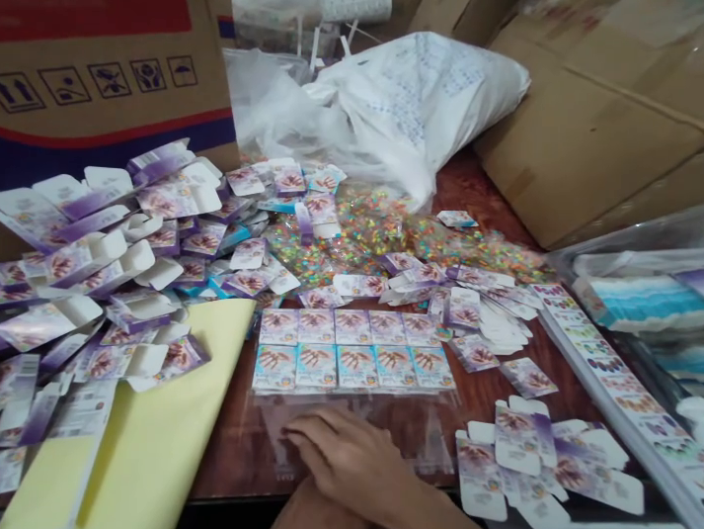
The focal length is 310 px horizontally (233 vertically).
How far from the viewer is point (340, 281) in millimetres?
433

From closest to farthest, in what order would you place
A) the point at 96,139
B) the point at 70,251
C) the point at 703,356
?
the point at 70,251 < the point at 96,139 < the point at 703,356

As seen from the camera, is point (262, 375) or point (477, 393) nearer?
point (262, 375)

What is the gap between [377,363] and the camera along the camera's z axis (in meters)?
0.320

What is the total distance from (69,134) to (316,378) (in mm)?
383

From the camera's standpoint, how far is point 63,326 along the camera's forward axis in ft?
0.868

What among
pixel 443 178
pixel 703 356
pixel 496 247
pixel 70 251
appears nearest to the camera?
pixel 70 251

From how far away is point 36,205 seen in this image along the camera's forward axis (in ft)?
0.891

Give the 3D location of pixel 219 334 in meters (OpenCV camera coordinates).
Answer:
(-0.141, 0.097, 0.305)

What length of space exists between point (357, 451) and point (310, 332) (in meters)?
0.154

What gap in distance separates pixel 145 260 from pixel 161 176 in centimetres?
13.3

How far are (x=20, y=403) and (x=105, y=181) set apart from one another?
28.8cm

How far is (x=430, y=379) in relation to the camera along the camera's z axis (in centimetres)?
32.0

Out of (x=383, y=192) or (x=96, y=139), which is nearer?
(x=96, y=139)

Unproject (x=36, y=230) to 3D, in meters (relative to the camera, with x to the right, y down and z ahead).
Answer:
(-0.298, -0.043, 0.266)

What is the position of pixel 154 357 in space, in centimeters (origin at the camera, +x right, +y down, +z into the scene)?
(-19.2, 11.8, 26.8)

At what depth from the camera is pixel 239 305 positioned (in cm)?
33.4

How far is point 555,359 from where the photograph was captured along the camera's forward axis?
0.450 m

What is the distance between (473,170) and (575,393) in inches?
27.90

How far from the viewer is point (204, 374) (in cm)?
28.0

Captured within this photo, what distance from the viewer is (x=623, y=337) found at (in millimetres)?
476

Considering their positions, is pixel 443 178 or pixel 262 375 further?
pixel 443 178

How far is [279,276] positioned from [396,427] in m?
0.272
